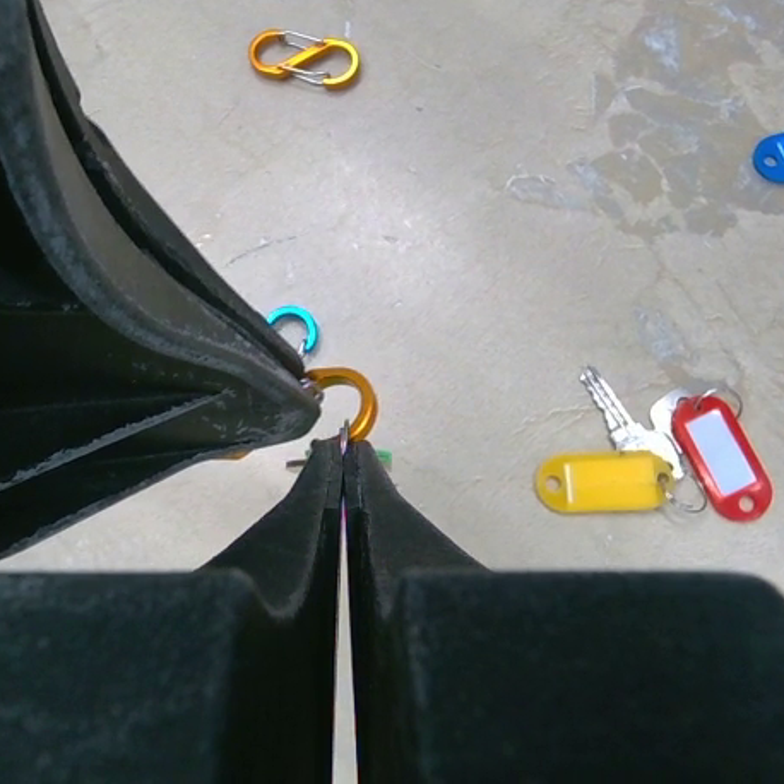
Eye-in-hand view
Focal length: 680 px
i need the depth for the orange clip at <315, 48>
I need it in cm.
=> 30.0
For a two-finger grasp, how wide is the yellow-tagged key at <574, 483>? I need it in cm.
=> 2.1
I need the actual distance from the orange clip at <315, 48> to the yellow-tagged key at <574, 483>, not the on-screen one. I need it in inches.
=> 8.6
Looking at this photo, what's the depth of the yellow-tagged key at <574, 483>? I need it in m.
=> 0.251
